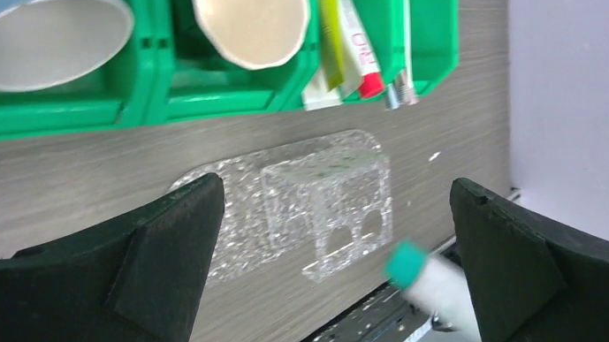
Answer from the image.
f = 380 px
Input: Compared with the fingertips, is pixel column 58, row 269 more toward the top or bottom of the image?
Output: bottom
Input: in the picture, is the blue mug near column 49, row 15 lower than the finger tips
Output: no
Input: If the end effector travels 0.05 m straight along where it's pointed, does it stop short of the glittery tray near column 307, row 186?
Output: yes
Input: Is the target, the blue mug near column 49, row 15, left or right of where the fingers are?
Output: left
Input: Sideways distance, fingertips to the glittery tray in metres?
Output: left by 0.027 m
